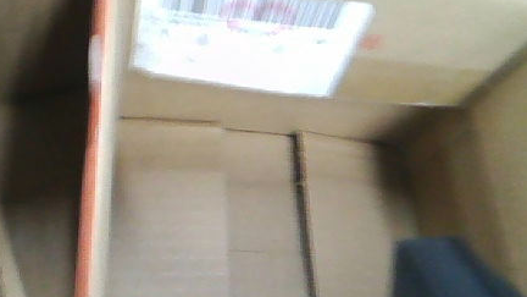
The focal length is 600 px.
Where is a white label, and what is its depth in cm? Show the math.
Position in the image: (221, 34)
Edge pixels: (136, 24), (353, 52)
Size in pixels = √((353 − 136)² + (52 − 24)²) = 219 px
True size ≈ 9.7 cm
Depth = focal length × true size ÷ size in pixels = 600 × 9.7 ÷ 219 = 26.6 cm
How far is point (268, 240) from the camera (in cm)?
34.2
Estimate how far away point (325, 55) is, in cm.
26.8
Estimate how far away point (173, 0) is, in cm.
23.6
